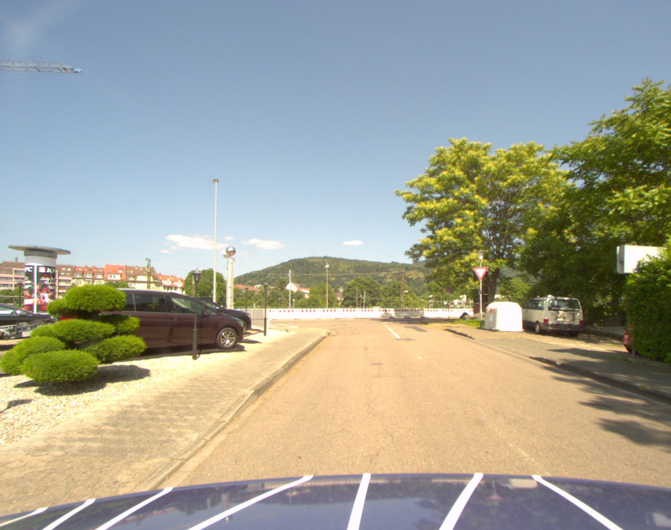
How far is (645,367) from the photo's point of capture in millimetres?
7141

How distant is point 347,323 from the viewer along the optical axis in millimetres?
26186

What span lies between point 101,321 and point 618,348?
57.1 ft

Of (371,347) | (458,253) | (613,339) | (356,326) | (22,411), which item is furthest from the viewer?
(458,253)

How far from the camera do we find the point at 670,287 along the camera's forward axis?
6.61 metres

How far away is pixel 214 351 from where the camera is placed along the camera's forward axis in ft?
31.6

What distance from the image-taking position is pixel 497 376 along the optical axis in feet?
23.1

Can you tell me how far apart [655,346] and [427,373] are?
5.45 meters

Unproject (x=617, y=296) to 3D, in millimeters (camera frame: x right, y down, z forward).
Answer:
(14898, 1621, 15942)

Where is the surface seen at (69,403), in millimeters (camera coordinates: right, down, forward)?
(-4015, 2129, 5236)

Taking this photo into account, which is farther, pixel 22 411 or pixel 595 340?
pixel 595 340

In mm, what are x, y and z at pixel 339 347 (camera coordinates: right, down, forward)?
(194, 3160, 12391)

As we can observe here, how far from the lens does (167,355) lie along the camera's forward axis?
929 centimetres

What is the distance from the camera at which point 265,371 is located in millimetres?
7826

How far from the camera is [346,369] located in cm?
803

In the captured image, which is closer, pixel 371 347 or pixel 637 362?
pixel 637 362

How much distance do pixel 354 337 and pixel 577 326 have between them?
34.3 feet

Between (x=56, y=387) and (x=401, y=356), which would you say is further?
(x=401, y=356)

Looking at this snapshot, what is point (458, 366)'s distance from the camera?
8.17 meters

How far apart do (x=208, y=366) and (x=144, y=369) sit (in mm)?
1347

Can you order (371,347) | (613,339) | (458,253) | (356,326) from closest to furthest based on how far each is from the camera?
(371,347) < (613,339) < (356,326) < (458,253)

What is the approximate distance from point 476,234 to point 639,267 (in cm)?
1600

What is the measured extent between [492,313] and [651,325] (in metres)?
9.51
